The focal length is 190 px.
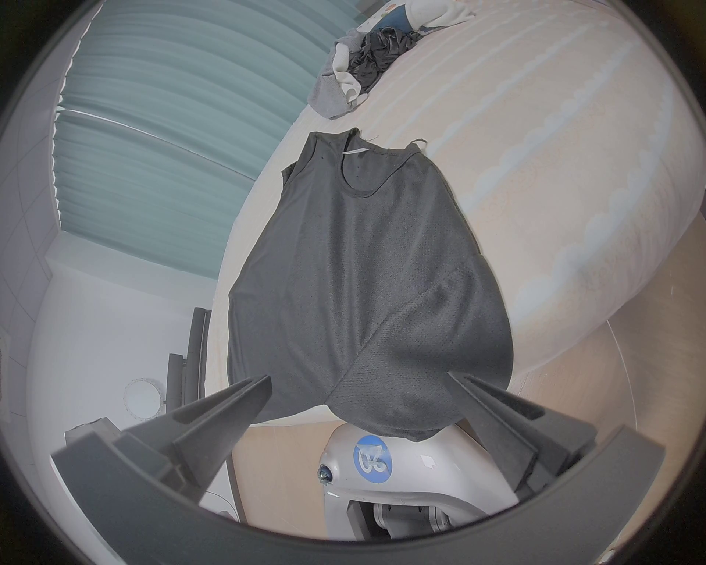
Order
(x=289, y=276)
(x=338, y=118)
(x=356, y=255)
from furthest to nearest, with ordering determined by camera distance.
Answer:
(x=338, y=118)
(x=289, y=276)
(x=356, y=255)

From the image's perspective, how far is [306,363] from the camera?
0.208 m

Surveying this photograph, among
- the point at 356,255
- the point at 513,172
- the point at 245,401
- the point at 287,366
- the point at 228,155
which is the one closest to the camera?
the point at 245,401

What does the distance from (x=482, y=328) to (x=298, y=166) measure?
0.483 meters

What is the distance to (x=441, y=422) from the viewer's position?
11.5 cm

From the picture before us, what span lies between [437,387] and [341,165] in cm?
30.3

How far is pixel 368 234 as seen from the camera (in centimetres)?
18.7

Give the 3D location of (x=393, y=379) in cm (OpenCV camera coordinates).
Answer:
(3.1, 7.2, 13.0)

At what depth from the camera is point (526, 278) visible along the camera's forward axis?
0.283 feet

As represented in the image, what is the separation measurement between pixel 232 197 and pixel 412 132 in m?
1.959

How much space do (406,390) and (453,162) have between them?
7.39 inches

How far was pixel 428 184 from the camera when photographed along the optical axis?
0.479 feet

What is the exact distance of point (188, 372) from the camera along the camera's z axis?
162.3 centimetres

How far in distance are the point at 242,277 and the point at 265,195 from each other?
1.181ft

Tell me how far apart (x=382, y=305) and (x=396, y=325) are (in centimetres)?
2.3

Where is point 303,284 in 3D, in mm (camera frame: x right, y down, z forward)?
(-67, 4, 258)

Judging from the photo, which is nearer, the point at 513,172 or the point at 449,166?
the point at 513,172

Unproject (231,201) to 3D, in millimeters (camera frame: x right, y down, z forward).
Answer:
(-1195, -788, 1601)

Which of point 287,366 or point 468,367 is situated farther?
point 287,366

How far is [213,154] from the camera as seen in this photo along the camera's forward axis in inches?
46.79

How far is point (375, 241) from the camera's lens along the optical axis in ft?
0.582

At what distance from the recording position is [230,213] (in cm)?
170.4
